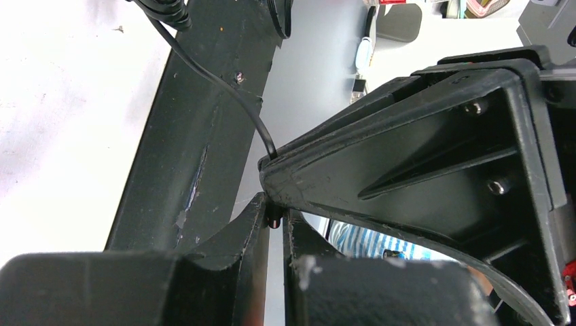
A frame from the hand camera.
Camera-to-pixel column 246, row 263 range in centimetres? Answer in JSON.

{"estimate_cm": 6.9}

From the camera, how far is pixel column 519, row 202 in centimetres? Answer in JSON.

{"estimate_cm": 9.3}

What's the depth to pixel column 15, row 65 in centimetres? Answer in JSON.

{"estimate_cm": 13.1}

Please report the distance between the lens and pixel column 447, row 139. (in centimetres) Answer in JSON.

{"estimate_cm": 9.4}

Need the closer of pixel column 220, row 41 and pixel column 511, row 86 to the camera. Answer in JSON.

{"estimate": "pixel column 511, row 86"}

